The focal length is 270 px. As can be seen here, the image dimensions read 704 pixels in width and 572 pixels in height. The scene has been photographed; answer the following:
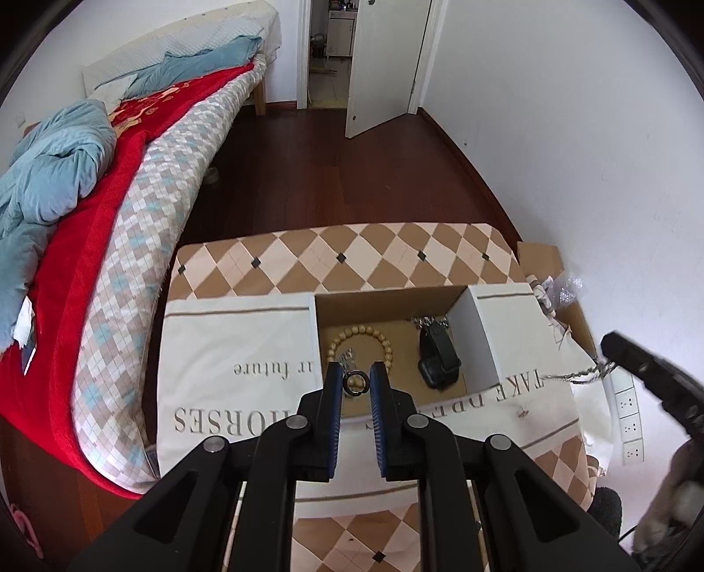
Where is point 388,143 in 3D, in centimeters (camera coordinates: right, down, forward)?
(20.9, -94.4, 143.8)

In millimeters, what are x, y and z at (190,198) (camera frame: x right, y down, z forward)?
(-358, -219, 484)

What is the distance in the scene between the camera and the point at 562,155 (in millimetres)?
660

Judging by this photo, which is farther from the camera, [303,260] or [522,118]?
[522,118]

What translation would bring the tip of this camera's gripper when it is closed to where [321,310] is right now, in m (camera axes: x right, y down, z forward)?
(-0.034, -0.022, 0.157)

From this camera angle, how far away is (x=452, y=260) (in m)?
0.396

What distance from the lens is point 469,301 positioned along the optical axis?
28.7cm

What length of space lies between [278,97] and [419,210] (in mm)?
1444

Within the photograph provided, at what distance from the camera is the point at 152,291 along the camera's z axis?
13.90 inches

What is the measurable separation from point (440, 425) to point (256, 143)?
1699mm

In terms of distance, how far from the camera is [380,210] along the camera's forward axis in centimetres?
109.7

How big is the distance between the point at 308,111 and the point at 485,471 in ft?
7.073

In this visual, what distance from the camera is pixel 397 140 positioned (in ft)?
4.830

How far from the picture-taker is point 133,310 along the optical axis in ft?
1.014

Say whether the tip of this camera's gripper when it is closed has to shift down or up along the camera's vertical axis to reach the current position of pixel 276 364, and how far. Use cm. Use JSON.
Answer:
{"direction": "down", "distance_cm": 4.0}

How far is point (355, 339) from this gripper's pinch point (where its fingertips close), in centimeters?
18.7

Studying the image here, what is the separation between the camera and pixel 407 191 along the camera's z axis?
1190 mm

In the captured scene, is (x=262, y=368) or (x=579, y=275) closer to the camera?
(x=262, y=368)

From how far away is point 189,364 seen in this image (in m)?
0.277

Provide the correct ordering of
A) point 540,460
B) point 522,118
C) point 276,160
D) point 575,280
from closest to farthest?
1. point 540,460
2. point 575,280
3. point 522,118
4. point 276,160

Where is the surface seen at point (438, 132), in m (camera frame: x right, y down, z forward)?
(0.588, -1.151, 1.546)

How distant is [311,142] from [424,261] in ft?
4.376

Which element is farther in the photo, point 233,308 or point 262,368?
point 233,308

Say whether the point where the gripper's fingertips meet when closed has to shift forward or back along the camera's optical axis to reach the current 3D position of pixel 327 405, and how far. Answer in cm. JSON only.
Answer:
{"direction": "back", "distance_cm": 3.8}

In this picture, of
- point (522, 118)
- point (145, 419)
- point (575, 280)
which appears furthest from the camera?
point (522, 118)

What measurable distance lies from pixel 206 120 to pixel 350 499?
3.130ft

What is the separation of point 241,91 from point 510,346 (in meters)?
1.260
